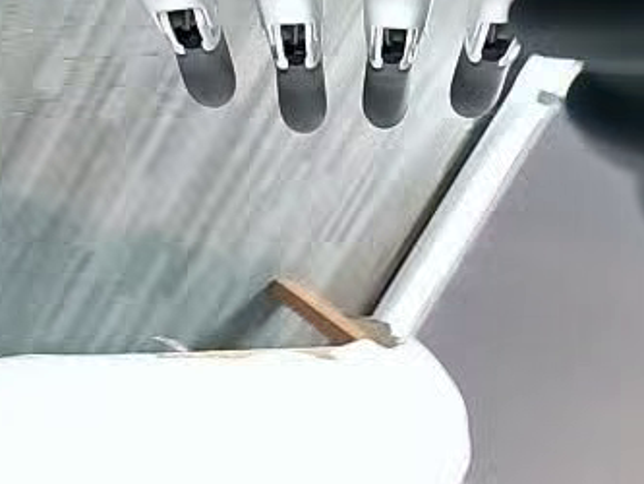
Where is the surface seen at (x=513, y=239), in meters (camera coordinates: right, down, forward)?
(0.476, -0.007, 1.464)

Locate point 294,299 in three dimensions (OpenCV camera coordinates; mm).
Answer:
(-56, 124, 1320)

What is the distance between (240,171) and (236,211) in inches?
3.47

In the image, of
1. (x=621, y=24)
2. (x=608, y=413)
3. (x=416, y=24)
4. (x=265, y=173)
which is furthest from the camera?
(x=608, y=413)

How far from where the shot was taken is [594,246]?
1.34 m

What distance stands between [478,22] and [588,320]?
1.35 meters

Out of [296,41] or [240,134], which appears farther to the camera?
[240,134]

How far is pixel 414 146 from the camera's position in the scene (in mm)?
1411

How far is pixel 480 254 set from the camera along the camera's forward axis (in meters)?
1.52

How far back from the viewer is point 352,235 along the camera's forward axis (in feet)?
4.78

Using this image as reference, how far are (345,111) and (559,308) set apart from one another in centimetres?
68.7

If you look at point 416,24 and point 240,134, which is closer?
point 416,24

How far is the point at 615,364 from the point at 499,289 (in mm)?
318

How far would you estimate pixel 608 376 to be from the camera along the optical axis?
130.5cm

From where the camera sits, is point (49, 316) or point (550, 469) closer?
point (49, 316)

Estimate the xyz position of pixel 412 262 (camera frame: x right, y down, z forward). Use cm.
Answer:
(24.5, 5.5, 160.4)

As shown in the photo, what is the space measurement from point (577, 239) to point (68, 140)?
1.07 m

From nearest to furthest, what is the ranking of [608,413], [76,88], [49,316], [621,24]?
1. [621,24]
2. [76,88]
3. [49,316]
4. [608,413]

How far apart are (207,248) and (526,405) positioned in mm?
829

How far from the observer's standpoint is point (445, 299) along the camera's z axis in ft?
5.18

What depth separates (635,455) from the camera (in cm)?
126.2

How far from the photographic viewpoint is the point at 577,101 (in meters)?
0.08

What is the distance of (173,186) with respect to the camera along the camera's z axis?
40.03 inches
